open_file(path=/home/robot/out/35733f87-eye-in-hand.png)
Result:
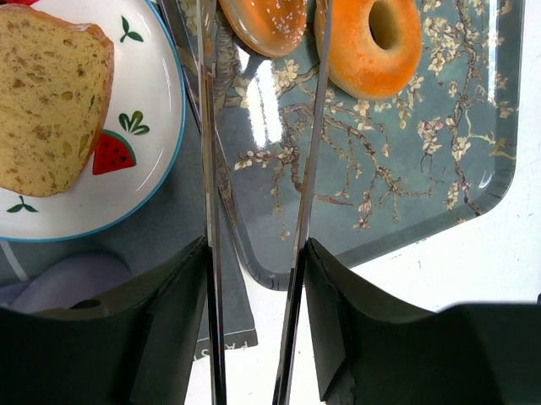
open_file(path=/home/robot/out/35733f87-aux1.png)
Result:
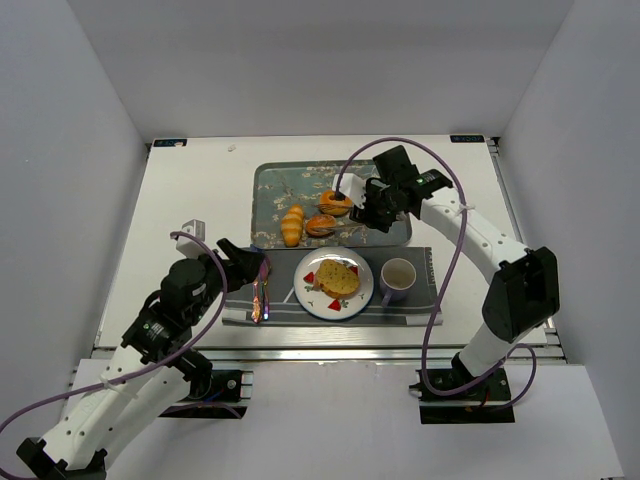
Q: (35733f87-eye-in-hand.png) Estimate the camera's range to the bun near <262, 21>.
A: 8.4 inches
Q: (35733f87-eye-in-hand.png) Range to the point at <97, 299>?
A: 3.1 inches
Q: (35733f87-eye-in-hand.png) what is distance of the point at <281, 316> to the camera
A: 13.9 inches
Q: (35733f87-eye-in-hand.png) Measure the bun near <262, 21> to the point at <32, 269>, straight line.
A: 10.1 inches
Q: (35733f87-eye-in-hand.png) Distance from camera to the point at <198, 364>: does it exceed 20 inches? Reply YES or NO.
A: NO
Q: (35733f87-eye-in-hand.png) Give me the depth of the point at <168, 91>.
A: 9.5 inches
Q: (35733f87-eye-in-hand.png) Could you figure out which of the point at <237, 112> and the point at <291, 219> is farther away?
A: The point at <291, 219>
